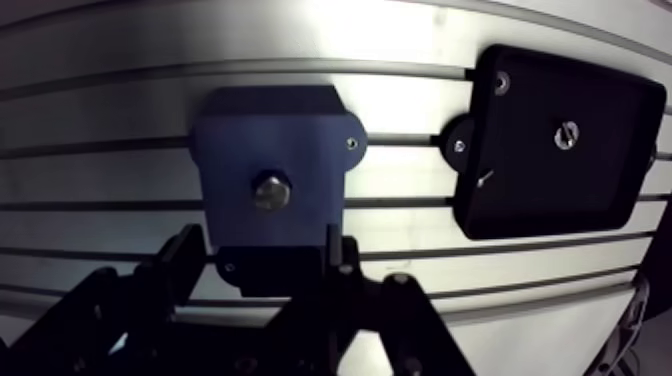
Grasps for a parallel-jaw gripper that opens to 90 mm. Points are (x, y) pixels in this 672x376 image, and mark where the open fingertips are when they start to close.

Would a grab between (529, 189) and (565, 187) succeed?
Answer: No

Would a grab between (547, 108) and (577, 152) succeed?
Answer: Yes

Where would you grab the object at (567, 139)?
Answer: [[550, 156], [575, 108]]

